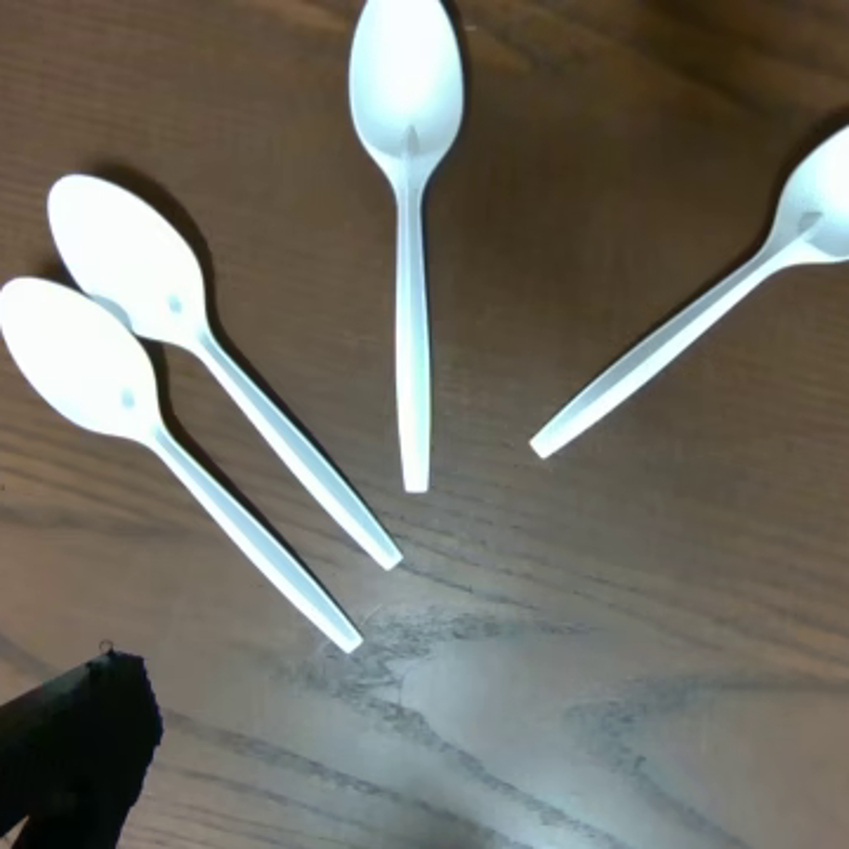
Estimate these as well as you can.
Am I supposed to move up or down in my camera frame to point at the white plastic spoon located at <404, 57>?
up
Is the white plastic spoon located at <404, 57> beyond where the jaws end up after a 10 cm advance along their pointing direction? Reply YES or NO.
YES.
How much left-right adjustment before the fingers are lined up with the white plastic spoon located at <404, 57> in centimetres?
3.1 left
